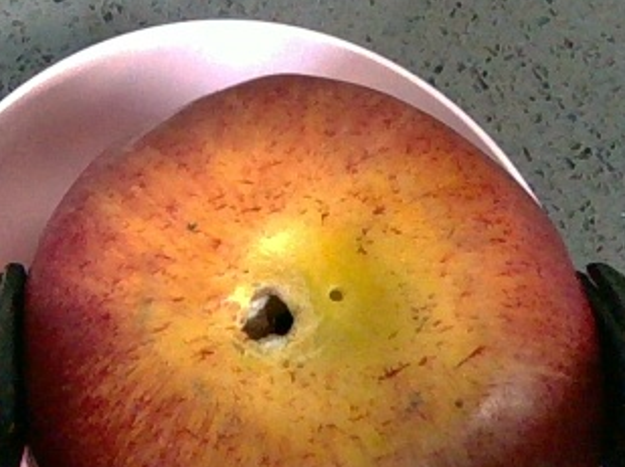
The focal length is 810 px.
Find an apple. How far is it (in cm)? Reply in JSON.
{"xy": [312, 338], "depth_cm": 8.0}
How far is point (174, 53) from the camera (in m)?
0.150
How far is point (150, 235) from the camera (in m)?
0.086
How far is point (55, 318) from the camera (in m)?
0.087
